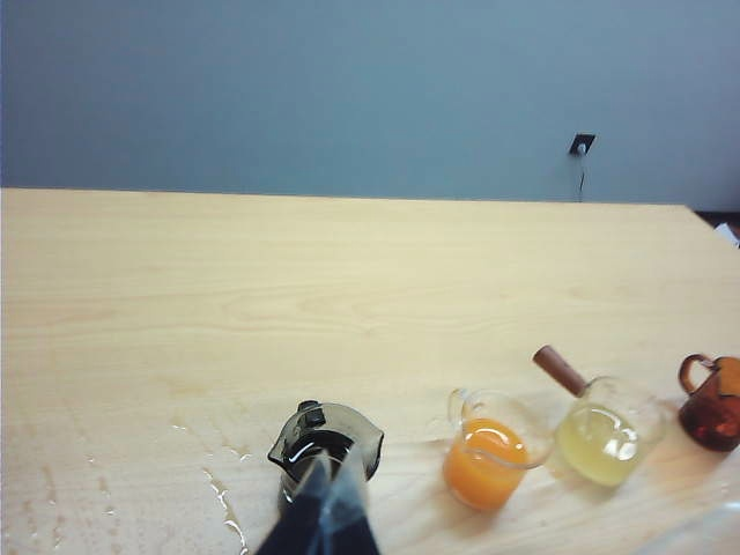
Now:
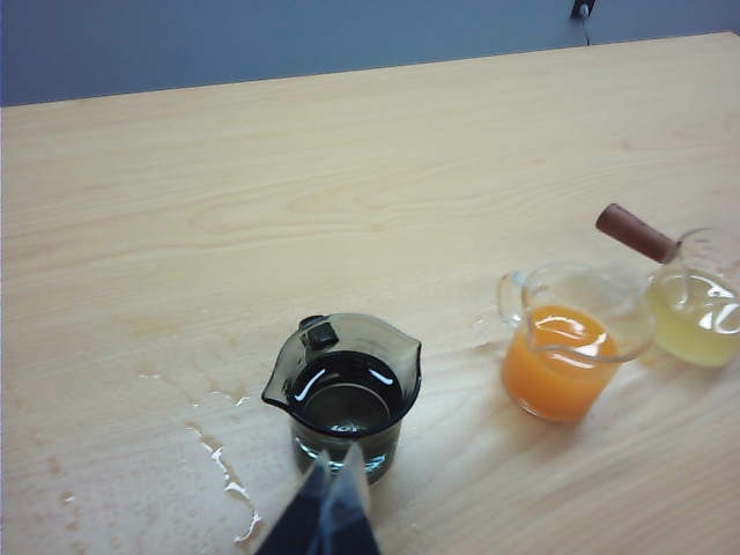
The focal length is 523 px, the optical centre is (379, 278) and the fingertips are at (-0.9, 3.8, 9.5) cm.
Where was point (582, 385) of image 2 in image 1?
[497, 483]
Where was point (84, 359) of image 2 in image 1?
[132, 406]
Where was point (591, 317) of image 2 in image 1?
[513, 432]
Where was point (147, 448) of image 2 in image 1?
[171, 482]
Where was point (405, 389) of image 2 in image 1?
[367, 466]
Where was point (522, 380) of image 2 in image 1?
[456, 473]
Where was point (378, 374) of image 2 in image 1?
[350, 451]
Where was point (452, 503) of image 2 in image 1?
out of view
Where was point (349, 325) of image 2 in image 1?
[335, 412]
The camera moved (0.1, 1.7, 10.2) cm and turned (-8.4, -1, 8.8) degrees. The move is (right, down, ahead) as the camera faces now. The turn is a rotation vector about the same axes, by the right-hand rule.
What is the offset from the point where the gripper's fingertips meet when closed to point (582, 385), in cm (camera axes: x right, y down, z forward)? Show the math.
Match in image 1: (497, 483)
Lens distortion: small
Without the rotation = (497, 483) rotated by (8.4, 1, -8.8) degrees = (525, 380)
Parallax in x = 525 - 582 = -57 px
Pixels from centre = 525 - 379 = 146 px
Depth = (focal length × move right - pixels from centre × move ahead) / parallax = (523 × 0.1 - 146 × 10.2) / (-57) = (52.3 - 1489.2) / (-57) = -1436.9 / (-57) = 25.2 cm
Right of the camera = (x - centre x) × depth / focal length = (582 - 379) × 25.2 / 523 = 9.8 cm
Down from the camera = (y - centre y) × depth / focal length = (385 - 278) × 25.2 / 523 = 5.2 cm
Offset = (right, down, depth) - fingertips = (9.8, 5.2, 25.2) - (-0.9, 3.8, 9.5) = (10.7, 1.4, 15.7) cm
Between the fingers? no
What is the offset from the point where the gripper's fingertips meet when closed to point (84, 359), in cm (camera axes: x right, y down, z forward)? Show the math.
Match in image 1: (132, 406)
Lens distortion: small
Without the rotation = (132, 406) rotated by (8.4, 1, -8.8) degrees = (166, 361)
Parallax in x = 166 - 84 = 82 px
Pixels from centre = 166 - 379 = -213 px
Depth = (focal length × move right - pixels from centre × move ahead) / parallax = (523 × 0.1 - (-213) × 10.2) / 82 = (52.3 - (-2172.6)) / 82 = 2224.9 / 82 = 27.1 cm
Right of the camera ≈ -15.1 cm
Down from the camera ≈ 4.1 cm
Offset = (right, down, depth) - fingertips = (-15.1, 4.1, 27.1) - (-0.9, 3.8, 9.5) = (-14.2, 0.3, 17.6) cm
Between the fingers? no
